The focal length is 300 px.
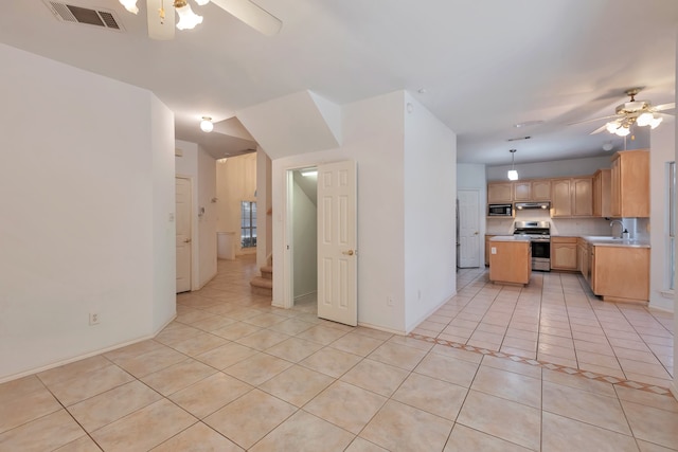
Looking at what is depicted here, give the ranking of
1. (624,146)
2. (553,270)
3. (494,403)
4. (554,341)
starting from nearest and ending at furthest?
(494,403) < (554,341) < (624,146) < (553,270)

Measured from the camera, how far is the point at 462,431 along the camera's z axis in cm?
193

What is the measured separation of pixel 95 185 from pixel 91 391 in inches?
77.2

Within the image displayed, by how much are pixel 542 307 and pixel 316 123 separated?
432 centimetres

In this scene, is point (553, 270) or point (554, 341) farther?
point (553, 270)

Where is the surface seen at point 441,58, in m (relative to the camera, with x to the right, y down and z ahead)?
(0.96, -1.57, 2.79)

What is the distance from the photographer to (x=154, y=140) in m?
3.54

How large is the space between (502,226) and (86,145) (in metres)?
8.98

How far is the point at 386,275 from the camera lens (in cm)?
364

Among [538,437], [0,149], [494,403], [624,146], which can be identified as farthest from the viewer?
[624,146]

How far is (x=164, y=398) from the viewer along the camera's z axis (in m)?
2.30

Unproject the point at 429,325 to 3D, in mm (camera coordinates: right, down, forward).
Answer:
(1155, 1270, 3797)

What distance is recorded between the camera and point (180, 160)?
5520 mm

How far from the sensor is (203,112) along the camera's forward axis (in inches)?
165

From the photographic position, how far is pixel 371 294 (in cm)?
376

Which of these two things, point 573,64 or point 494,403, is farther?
point 573,64

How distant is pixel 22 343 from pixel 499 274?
6.95 m

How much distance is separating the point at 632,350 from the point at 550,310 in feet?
4.44

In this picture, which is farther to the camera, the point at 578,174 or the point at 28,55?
the point at 578,174

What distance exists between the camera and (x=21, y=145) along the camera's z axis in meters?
2.69

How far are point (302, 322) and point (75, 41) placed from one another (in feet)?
12.0

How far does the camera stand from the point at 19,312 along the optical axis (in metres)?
2.66

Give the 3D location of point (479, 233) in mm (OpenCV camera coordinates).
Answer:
(3845, 203, 8156)
